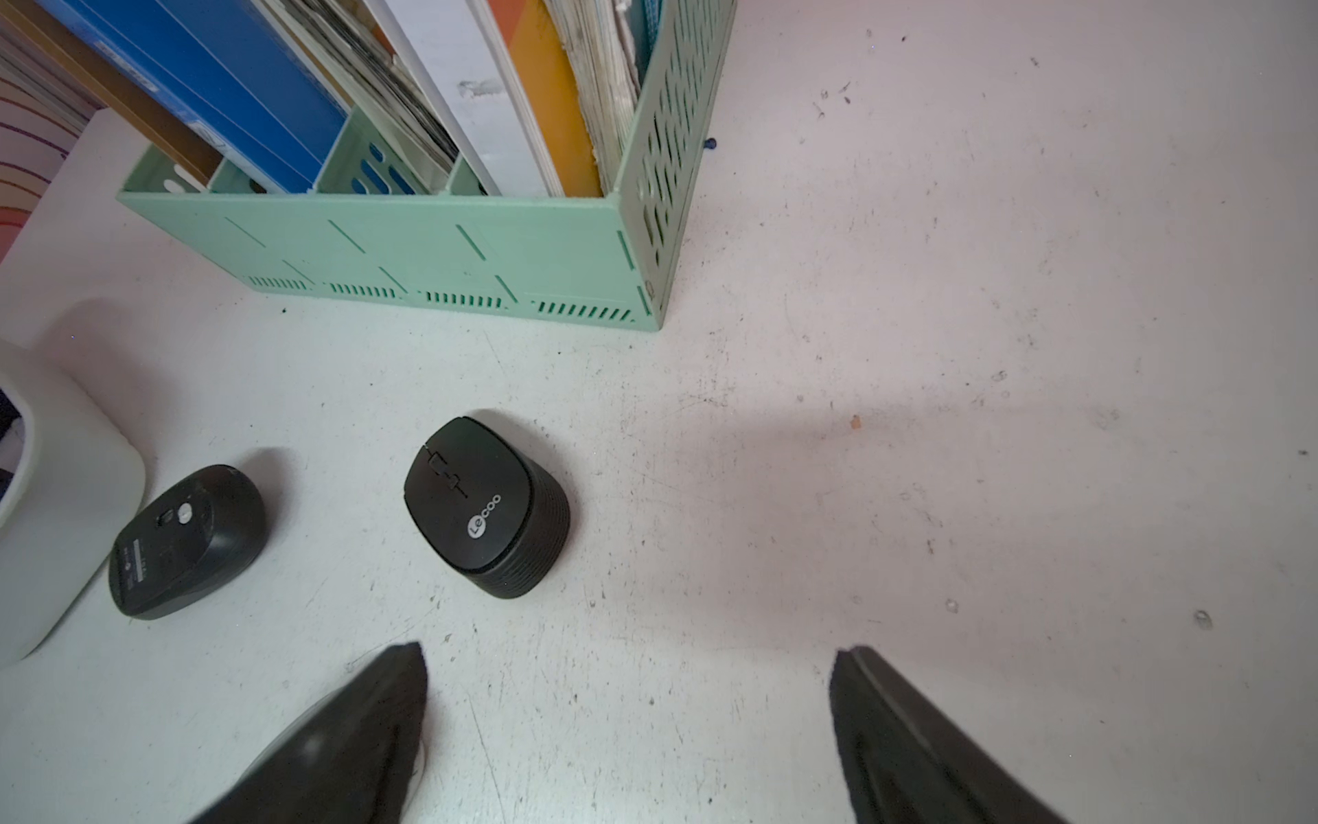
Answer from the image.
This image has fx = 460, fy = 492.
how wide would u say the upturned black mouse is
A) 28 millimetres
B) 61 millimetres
B) 61 millimetres
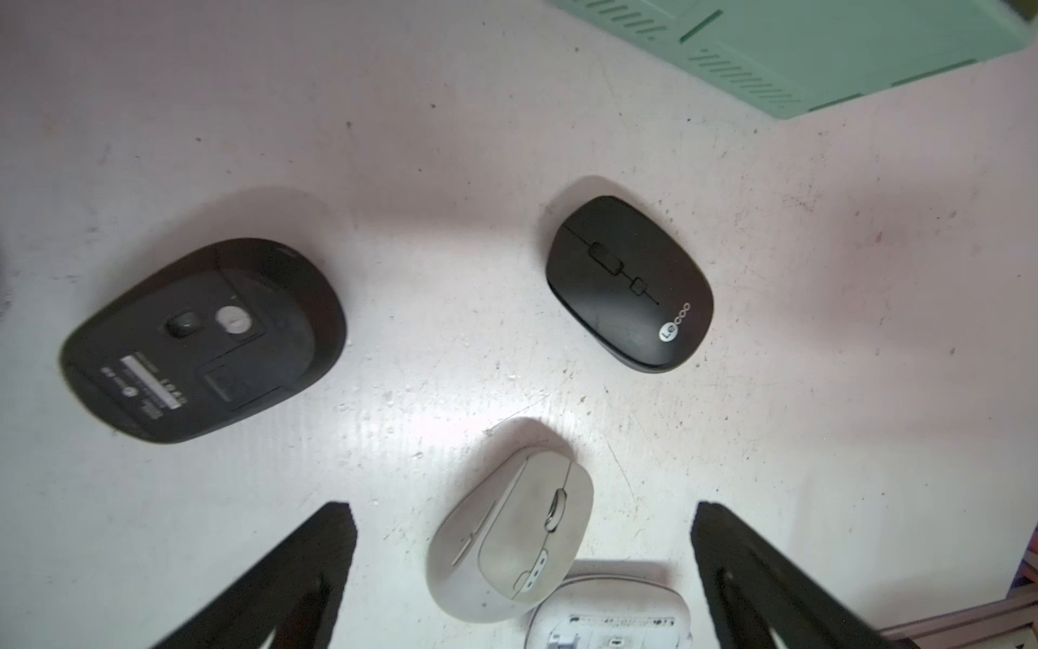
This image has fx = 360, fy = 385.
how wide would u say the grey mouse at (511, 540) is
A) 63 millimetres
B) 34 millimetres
A) 63 millimetres
